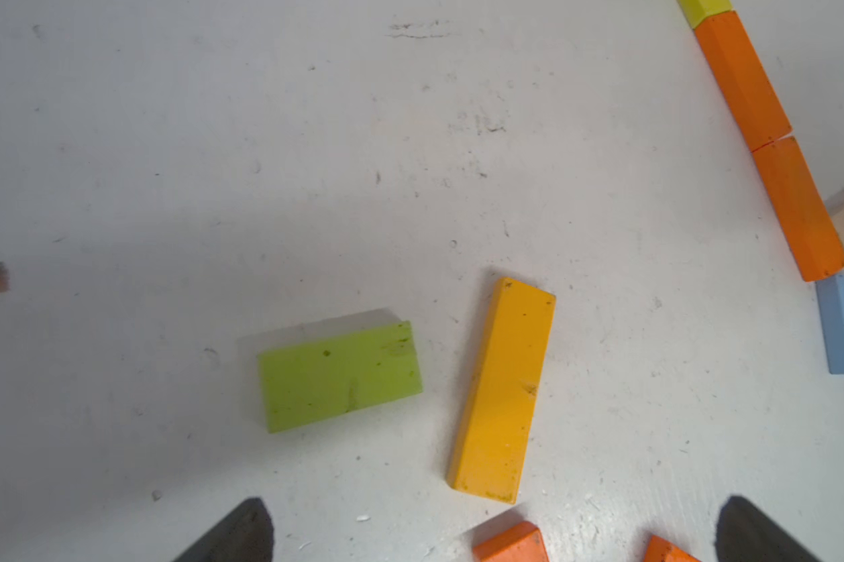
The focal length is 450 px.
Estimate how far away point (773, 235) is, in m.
0.296
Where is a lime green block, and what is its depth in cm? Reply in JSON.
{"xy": [348, 373], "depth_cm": 18.1}
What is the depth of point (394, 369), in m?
0.188
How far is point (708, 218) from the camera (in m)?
0.282
